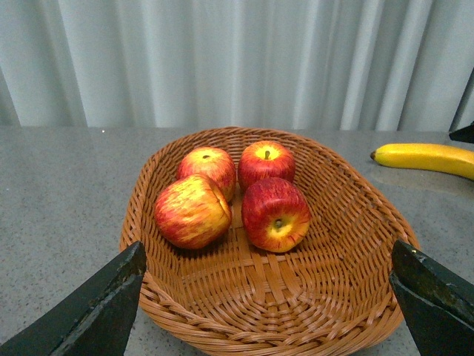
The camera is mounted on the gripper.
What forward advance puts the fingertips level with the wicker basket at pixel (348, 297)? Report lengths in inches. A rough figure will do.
3 inches
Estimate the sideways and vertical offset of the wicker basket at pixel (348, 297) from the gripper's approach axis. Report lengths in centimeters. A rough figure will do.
Right by 8 centimeters, down by 13 centimeters
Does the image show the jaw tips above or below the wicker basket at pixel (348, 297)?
Above
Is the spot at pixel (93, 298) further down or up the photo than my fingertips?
Down
